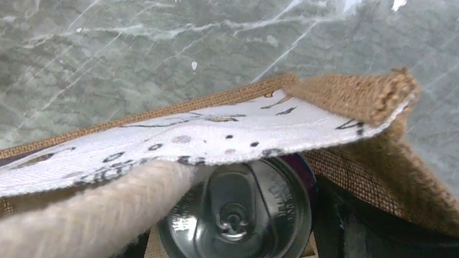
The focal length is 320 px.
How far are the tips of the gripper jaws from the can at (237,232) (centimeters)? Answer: 3.6
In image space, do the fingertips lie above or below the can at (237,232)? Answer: above
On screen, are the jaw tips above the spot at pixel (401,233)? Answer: yes
